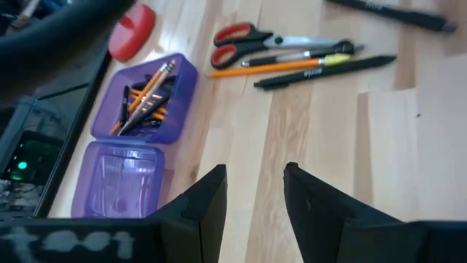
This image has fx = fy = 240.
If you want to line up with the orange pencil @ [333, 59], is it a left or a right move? right
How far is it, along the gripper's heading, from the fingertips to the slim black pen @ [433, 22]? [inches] 4.9
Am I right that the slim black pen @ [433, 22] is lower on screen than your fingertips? no
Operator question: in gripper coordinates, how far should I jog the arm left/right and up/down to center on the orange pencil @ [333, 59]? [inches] right 3.6 and up 1.8
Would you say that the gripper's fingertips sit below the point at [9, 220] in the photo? no
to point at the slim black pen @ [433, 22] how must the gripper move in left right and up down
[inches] right 6.3 and up 3.0
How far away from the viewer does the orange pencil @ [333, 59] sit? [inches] 9.5
